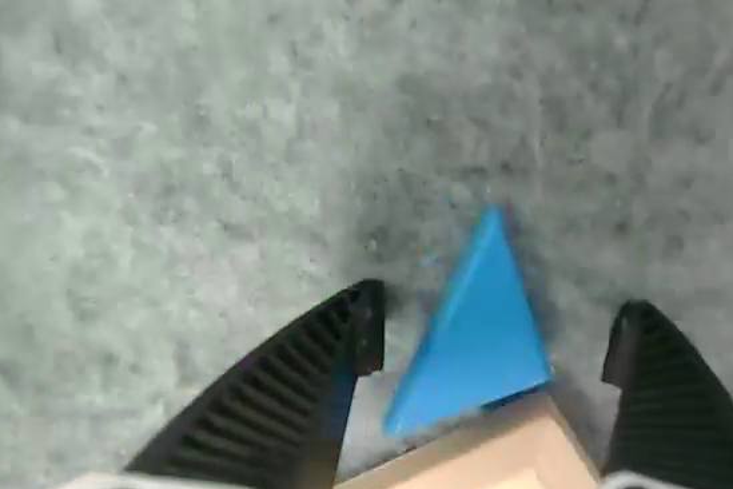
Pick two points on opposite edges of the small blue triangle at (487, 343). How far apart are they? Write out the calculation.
Physical size ≈ 2.7 cm
Endpoints: (433, 316), (550, 374)
Size in the image = √((550 - 433)² + (374 - 316)²) = 131 px
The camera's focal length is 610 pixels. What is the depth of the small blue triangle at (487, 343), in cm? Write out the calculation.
Distance from the camera = focal length · physical size / size in the image = 610 · 2.7 / 131 = 12.6 cm
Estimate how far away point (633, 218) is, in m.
0.124
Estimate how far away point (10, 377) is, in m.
0.147
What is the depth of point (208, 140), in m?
0.125
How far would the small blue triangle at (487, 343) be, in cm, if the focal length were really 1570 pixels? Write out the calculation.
Distance from the camera = focal length · physical size / size in the image = 1570 · 2.7 / 131 = 32.4 cm
